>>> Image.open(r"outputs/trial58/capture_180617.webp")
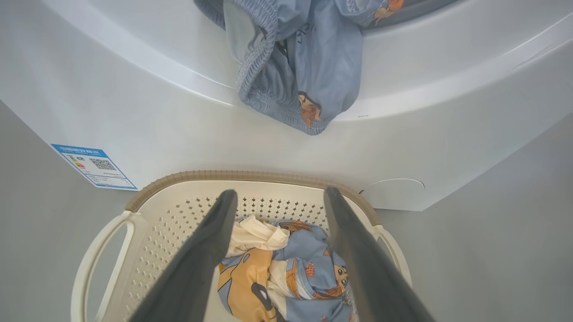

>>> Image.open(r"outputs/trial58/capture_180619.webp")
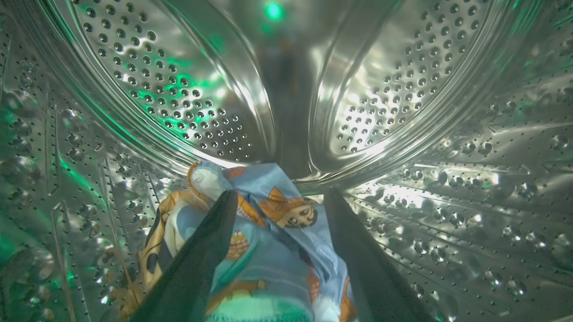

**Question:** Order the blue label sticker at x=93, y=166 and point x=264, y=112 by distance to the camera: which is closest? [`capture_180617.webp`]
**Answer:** point x=264, y=112

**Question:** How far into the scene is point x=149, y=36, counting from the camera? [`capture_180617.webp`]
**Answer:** 16.9 cm

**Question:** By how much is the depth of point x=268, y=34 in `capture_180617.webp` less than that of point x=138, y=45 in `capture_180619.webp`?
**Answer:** 12.5 cm

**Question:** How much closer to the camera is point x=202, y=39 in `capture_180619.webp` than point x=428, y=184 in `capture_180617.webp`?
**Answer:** 7.2 cm

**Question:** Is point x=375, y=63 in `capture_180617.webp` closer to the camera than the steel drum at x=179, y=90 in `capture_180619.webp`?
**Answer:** yes

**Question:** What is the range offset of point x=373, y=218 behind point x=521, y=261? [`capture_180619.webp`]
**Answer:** 11.4 cm

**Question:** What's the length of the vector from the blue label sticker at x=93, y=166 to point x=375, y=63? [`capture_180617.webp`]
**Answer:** 37.2 cm

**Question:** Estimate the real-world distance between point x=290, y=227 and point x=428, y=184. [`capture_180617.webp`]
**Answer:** 21.4 cm

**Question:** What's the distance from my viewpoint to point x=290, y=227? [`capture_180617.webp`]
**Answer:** 34.1 cm

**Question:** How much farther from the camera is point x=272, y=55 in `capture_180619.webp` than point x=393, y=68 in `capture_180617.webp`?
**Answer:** 6.5 cm

